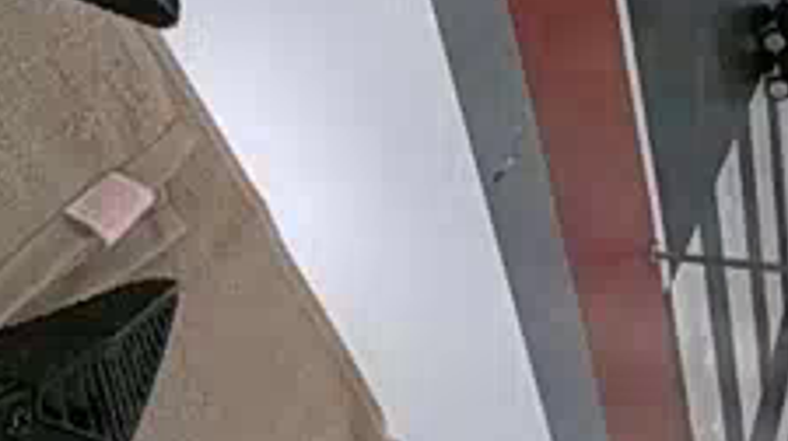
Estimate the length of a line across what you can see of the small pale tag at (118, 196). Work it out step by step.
Real span ≈ 2.7 cm
Edges: (89, 226), (136, 179)
Span in pixels = sqrt((136 - 89)^2 + (226 - 179)^2) = 66 px
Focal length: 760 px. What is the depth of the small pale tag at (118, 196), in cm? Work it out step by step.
Distance from the camera = focal length * real span / span in pixels = 760 * 2.7 / 66 = 31.1 cm
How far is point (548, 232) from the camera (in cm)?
265.0
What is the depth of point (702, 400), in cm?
423.8
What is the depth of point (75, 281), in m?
0.30
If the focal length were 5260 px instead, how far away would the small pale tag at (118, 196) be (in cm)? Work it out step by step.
Distance from the camera = focal length * real span / span in pixels = 5260 * 2.7 / 66 = 215.2 cm
